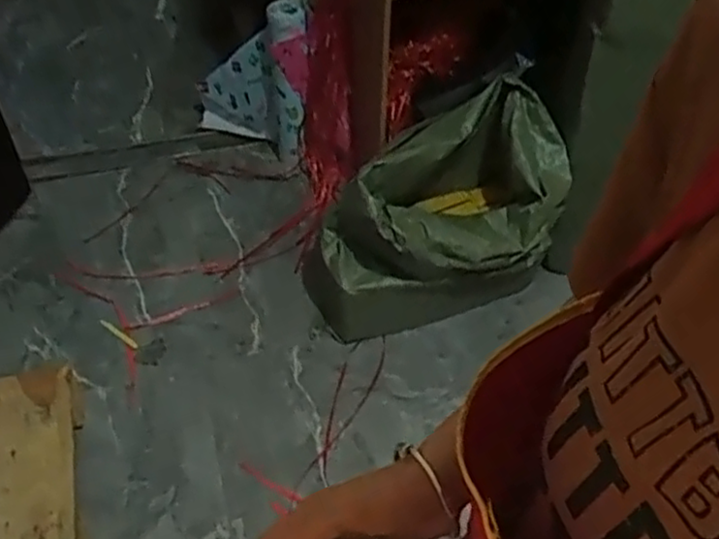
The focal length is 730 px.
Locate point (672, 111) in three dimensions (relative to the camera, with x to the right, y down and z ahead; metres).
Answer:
(0.119, -0.060, 0.275)

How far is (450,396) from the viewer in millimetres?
1660

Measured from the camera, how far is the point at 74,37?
2223 millimetres

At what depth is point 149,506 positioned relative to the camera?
1.493 meters

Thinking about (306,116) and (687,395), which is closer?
(687,395)

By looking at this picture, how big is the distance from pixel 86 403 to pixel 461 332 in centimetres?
89.6

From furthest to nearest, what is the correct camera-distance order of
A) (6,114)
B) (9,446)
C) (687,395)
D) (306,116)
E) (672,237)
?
(6,114)
(306,116)
(9,446)
(672,237)
(687,395)

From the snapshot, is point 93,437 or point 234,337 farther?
point 234,337

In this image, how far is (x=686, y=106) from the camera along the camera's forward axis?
0.263m

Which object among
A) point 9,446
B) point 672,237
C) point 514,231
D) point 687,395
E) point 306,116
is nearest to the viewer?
point 687,395

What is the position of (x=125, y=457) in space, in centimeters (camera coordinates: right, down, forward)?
(-49.5, 39.7, 153.6)

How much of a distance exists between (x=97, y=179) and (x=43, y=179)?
0.183m

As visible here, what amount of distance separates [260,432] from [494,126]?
0.949 metres

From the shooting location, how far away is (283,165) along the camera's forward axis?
2279 millimetres

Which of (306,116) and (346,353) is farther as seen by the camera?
(306,116)

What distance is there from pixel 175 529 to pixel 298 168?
123.6 cm

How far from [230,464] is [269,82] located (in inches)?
45.83

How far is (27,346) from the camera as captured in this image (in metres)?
1.791

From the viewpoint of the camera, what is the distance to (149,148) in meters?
2.314

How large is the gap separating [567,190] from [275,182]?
0.984 meters

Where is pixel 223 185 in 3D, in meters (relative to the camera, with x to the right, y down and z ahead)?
(-0.412, -0.254, 2.200)

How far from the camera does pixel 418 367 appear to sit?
1.778 m

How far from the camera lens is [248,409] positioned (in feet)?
5.420
